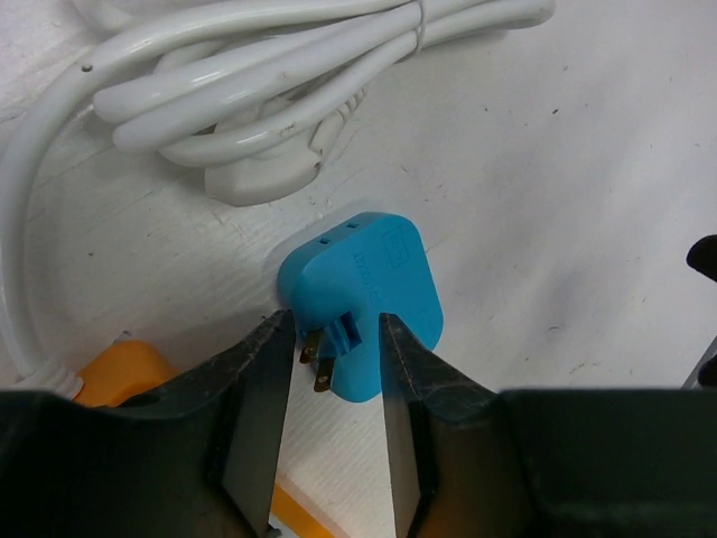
I want the one farther from the camera, pixel 328,464 or pixel 553,406.
pixel 328,464
does pixel 184,414 sit further than 4 inches away from the lens
Return a boolean.
False
What depth would a depth sensor at the camera report for pixel 477,285? (Unit: inches) A rough figure will do. Digits only.
9
Need depth of pixel 325,201 from the camera. (Unit: inches) A rough figure will do. Digits only.
6
What's the range from the camera to pixel 631,243? (Unit: inches) A rough figure will do. Digits only.
11
dist pixel 325,201 to pixel 184,414? (Unit: inches) A rough figure will do. Digits only.
4
